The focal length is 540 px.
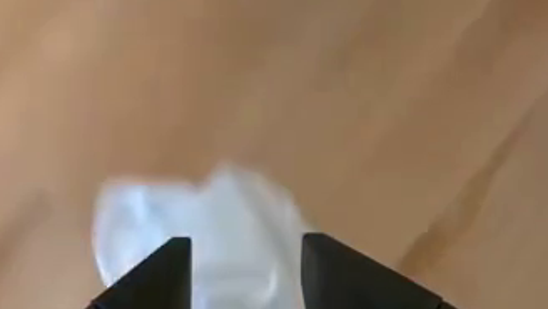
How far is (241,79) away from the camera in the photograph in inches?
9.62

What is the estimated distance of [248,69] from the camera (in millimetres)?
245

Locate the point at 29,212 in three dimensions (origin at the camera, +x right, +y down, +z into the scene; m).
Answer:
(-0.107, 0.026, 0.223)

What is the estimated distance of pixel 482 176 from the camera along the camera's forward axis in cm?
26.4

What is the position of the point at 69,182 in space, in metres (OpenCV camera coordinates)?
(-0.090, 0.012, 0.228)

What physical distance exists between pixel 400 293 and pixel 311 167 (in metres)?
0.171

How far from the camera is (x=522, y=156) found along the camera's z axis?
0.877ft

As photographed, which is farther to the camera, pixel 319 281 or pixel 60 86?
pixel 60 86

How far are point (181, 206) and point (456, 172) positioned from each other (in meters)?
0.127

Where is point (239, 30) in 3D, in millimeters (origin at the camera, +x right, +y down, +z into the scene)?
(-16, -56, 245)

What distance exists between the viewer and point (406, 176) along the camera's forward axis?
258 millimetres

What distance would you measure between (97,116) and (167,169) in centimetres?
3.9

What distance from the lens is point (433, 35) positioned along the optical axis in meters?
0.264

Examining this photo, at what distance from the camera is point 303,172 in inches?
9.82

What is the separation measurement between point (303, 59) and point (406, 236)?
9.3cm

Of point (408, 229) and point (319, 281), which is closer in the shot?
point (319, 281)

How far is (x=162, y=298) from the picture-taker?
2.90 inches

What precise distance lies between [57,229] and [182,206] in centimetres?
5.6

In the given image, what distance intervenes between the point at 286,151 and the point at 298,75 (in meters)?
0.034

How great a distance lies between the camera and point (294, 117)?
25.0cm
